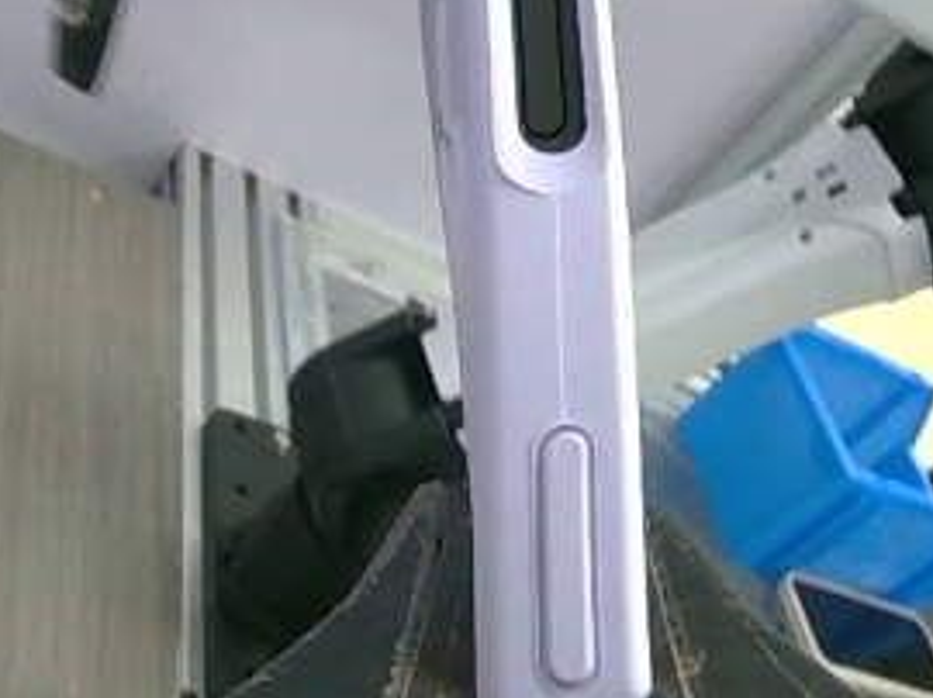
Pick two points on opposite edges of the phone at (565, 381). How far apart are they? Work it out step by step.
Actual size ≈ 1.3 cm
Opposite edges: (460, 386), (632, 378)
Apparent size = √((632 - 460)² + (386 - 378)²) = 172 px
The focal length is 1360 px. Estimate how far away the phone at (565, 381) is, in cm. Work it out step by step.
Distance = focal length × actual size / apparent size = 1360 × 1.3 / 172 = 10.3 cm
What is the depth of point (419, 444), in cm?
51.1
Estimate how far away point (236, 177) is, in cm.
81.5
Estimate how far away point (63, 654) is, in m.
0.52
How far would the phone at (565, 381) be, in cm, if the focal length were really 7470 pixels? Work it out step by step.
Distance = focal length × actual size / apparent size = 7470 × 1.3 / 172 = 56.5 cm
